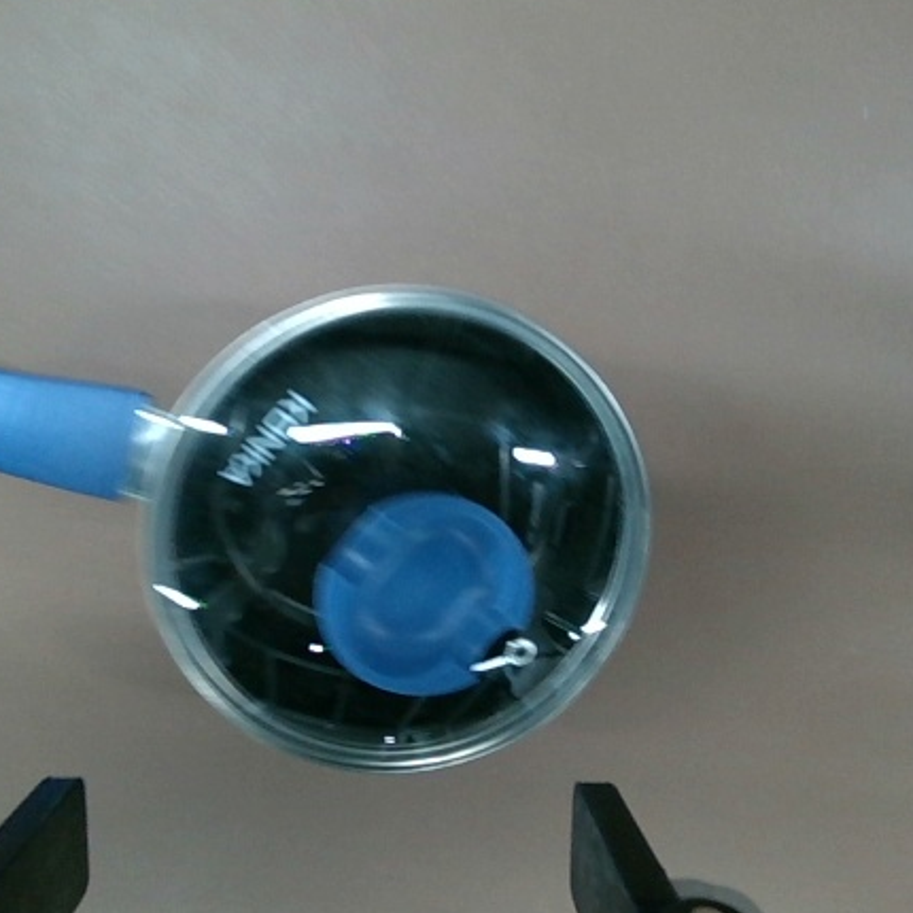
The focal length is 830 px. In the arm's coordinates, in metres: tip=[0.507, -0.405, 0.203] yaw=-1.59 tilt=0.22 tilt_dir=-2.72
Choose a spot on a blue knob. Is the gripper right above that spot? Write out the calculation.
Blue knob: pixel (427, 582)
Going straight down, the gripper lands at: (324, 645)
Gap right in the picture ≈ 0.029 m
Gap up in the picture ≈ 0.017 m
Picture right, in the arm's axes = (cos(yaw), sin(yaw)) = (cos(-1.59), sin(-1.59)) = (-0.019, -1.000)
Picture up, in the arm's axes = (-sin(yaw), cos(yaw)) = (1.000, -0.019)
Move = gap right × picture right + gap up × picture up = 0.029 × (-0.019, -1.000) + 0.017 × (1.000, -0.019) = (0.016, -0.029) m
Target = tip + move = (0.507, -0.405) + (0.016, -0.029) = (0.523, -0.434) m
Distance to move = √(0.016² + (-0.029)²) = 0.033 m
Lined up (within 0.02 m)? 0.033 ≥ 0.02, so no
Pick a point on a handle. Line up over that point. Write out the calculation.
Handle: pixel (60, 434)
Going straight down, the gripper lands at: (324, 645)
Gap right in the picture ≈ -0.082 m
Gap up in the picture ≈ 0.049 m
Picture right, in the arm's axes = (cos(yaw), sin(yaw)) = (cos(-1.59), sin(-1.59)) = (-0.019, -1.000)
Picture up, in the arm's axes = (-sin(yaw), cos(yaw)) = (1.000, -0.019)
Move = gap right × picture right + gap up × picture up = -0.082 × (-0.019, -1.000) + 0.049 × (1.000, -0.019) = (0.051, 0.081) m
Target = tip + move = (0.507, -0.405) + (0.051, 0.081) = (0.558, -0.324) m
Distance to move = √(0.051² + 0.081²) = 0.096 m
Lined up before moving (within 0.02 m)? 0.096 ≥ 0.02, so no
